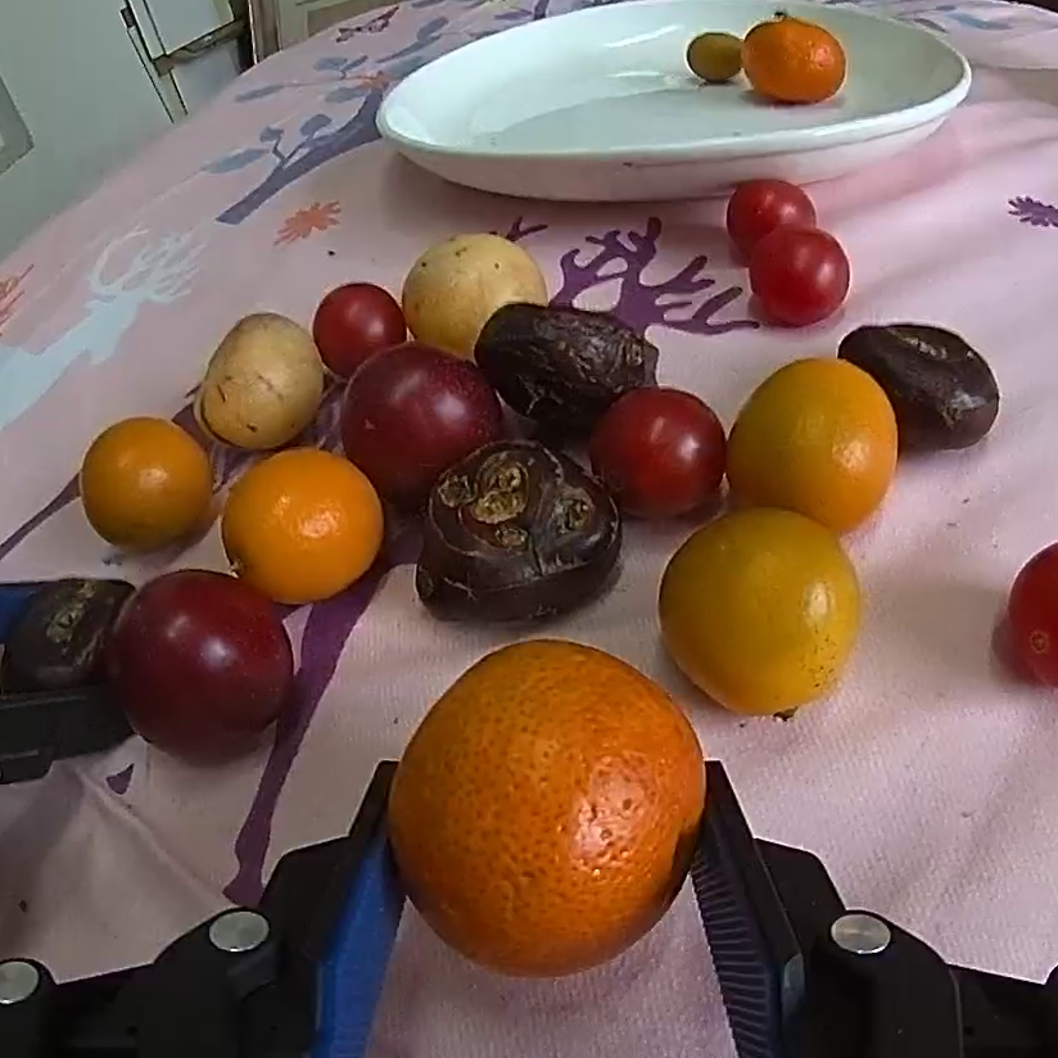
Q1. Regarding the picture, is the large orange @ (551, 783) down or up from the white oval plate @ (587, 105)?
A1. Down

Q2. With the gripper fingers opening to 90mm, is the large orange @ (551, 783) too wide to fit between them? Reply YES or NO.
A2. NO

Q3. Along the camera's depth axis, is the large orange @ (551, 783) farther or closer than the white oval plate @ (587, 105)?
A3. Closer

